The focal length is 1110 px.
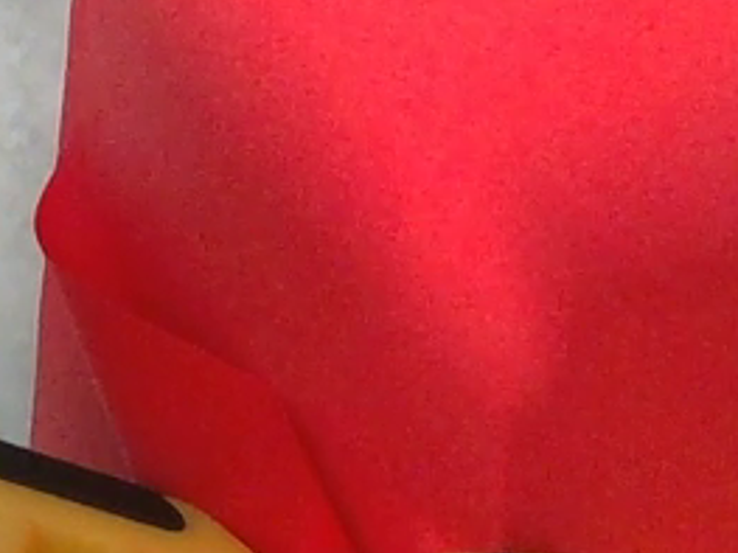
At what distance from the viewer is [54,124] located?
13.1 cm

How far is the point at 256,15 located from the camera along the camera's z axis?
10.1 centimetres

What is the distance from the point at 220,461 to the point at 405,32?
0.180ft

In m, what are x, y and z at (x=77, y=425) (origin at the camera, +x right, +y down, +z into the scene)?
(-0.036, 0.019, 0.146)

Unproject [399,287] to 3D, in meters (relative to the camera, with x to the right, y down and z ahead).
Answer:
(0.003, 0.001, 0.097)

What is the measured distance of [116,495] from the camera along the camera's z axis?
0.121 m

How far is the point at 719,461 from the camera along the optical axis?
0.079 metres

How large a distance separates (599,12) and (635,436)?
0.032 meters

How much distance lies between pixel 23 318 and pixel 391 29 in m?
0.080

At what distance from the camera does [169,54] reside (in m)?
0.112

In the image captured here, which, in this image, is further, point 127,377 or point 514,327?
point 127,377

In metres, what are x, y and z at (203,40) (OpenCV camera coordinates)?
(-0.016, -0.023, 0.107)

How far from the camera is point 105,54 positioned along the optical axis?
0.120m

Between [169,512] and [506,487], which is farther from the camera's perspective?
[169,512]

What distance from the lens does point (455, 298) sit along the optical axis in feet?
0.304

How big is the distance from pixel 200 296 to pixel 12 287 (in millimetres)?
42

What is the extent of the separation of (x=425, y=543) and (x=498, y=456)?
15mm

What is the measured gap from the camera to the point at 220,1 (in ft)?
0.341

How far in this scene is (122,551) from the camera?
114 mm

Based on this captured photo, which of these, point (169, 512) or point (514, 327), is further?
point (169, 512)
